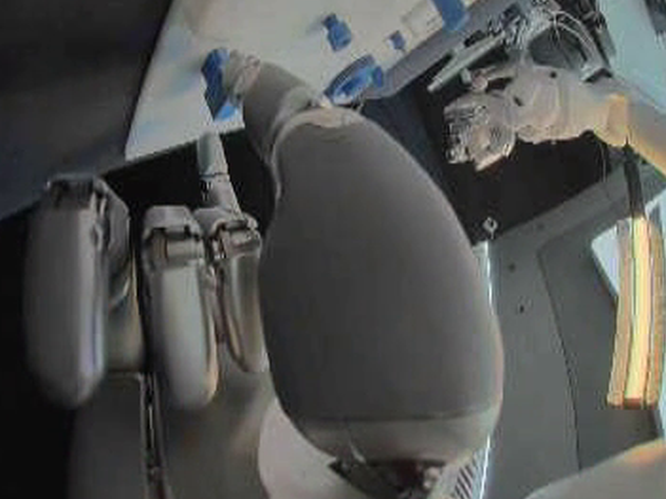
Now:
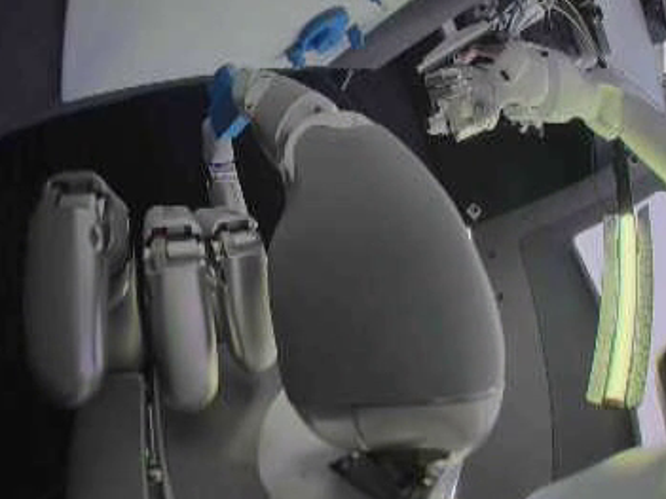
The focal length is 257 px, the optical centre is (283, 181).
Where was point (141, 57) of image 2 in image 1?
[201, 117]
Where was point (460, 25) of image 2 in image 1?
[468, 43]
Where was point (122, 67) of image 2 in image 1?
[184, 127]
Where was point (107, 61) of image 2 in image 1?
[172, 123]
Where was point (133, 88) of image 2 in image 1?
[188, 142]
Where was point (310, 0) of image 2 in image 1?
[344, 56]
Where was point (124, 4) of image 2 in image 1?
[197, 77]
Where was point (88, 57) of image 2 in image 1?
[157, 121]
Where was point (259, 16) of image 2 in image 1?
[302, 74]
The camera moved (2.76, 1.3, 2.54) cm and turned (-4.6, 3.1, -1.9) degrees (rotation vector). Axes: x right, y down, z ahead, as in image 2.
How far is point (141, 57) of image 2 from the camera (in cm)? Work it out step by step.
In image 1: (201, 117)
Lens distortion: too large to triangulate
Depth by eye ≈ 15.4 cm
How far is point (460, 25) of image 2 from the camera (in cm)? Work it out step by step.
In image 1: (468, 43)
Lens distortion: too large to triangulate
Depth by eye ≈ 128.7 cm
